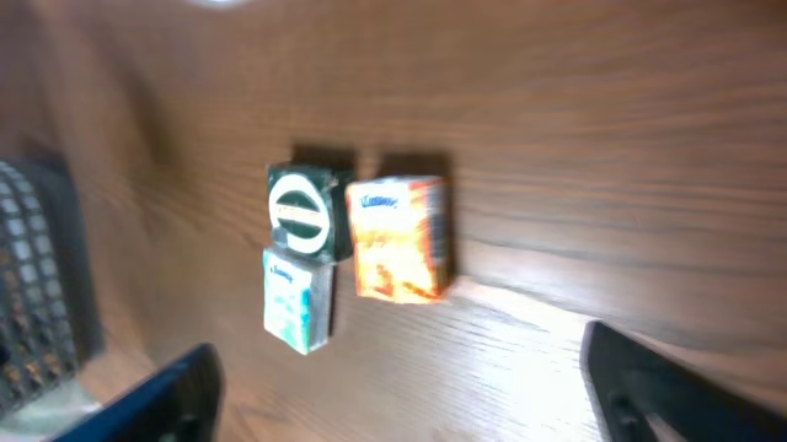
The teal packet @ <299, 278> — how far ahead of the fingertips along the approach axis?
approx. 0.172 metres
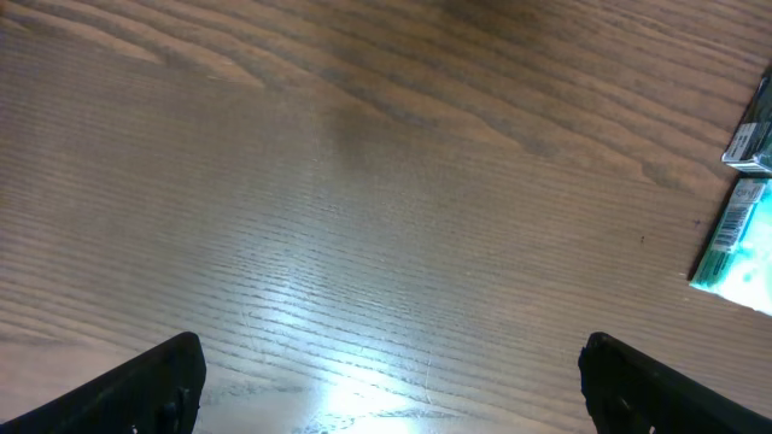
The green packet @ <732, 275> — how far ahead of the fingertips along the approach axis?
approx. 0.125 metres
